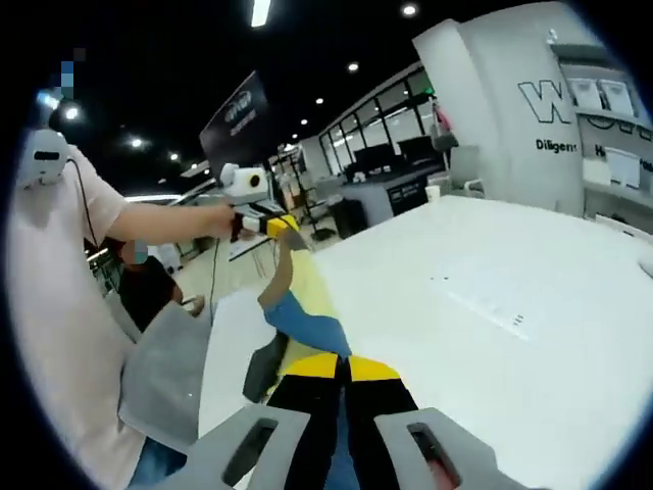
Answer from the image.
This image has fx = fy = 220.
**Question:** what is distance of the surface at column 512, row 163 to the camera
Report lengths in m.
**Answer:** 1.640 m.

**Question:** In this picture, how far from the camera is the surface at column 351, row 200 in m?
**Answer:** 2.886 m.

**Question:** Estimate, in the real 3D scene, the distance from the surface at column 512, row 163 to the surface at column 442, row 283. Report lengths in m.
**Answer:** 2.323 m.

